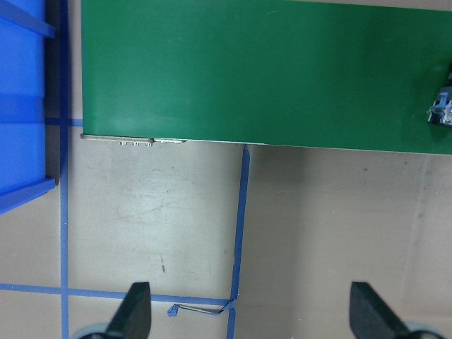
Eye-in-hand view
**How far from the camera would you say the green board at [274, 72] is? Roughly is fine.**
14 in.

